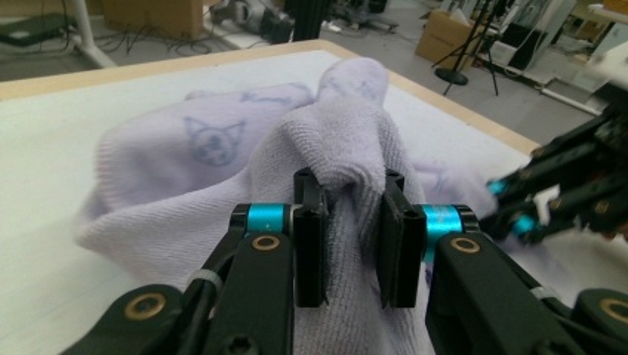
* **the cloth @ x=353, y=222/pixel x=400, y=61 closer to camera:** the cloth @ x=353, y=222
* **direct distance the cloth @ x=353, y=222–pixel x=162, y=336:** 5.9 centimetres
* **lens-to-pixel x=157, y=98 distance:** 30.3 centimetres
* **pixel x=451, y=151 distance from viewpoint:** 34.2 centimetres
* **d(pixel x=157, y=98, pixel x=400, y=61):** 254.3 centimetres
* **pixel x=132, y=55 → pixel x=434, y=156 length:** 191.6 centimetres
